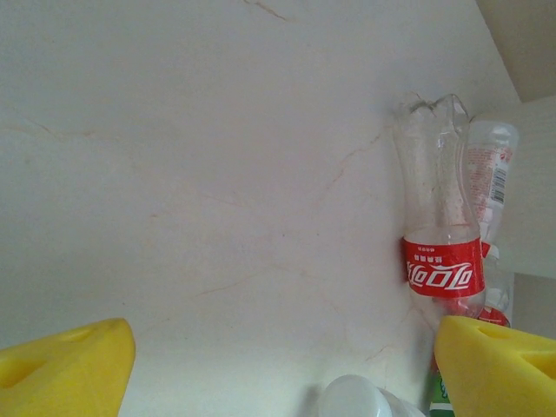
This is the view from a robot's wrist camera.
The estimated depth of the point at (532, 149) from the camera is 365 mm.
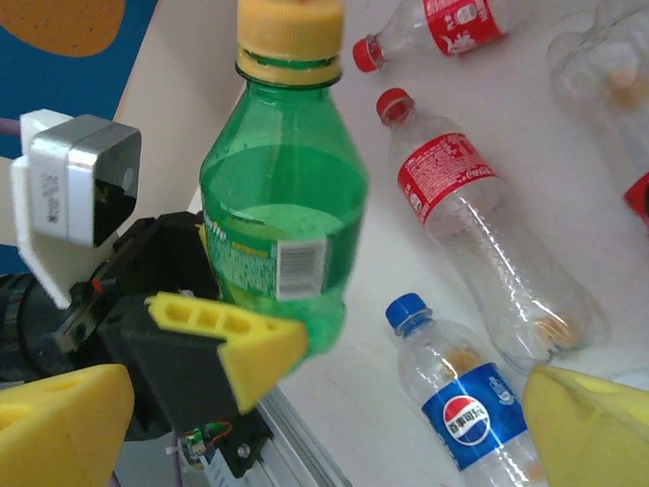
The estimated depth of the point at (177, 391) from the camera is 153 mm.
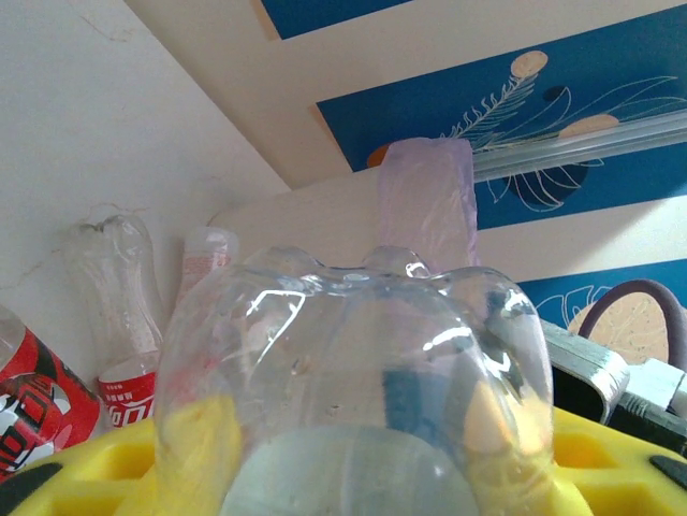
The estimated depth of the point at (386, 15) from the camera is 495 mm.
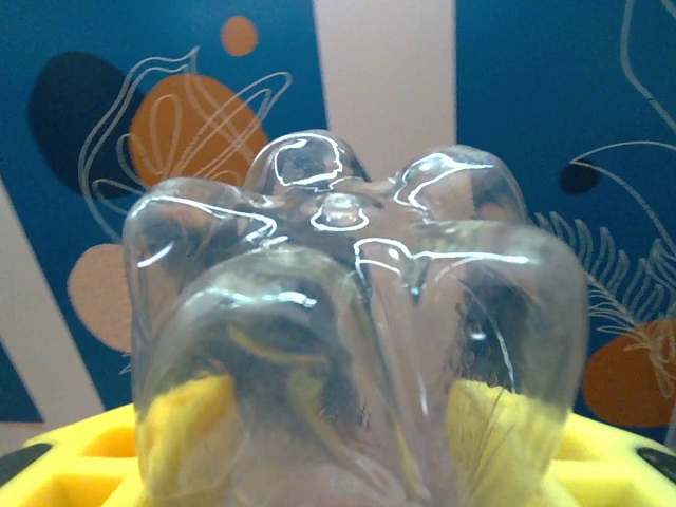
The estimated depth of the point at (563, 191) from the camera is 406 mm.
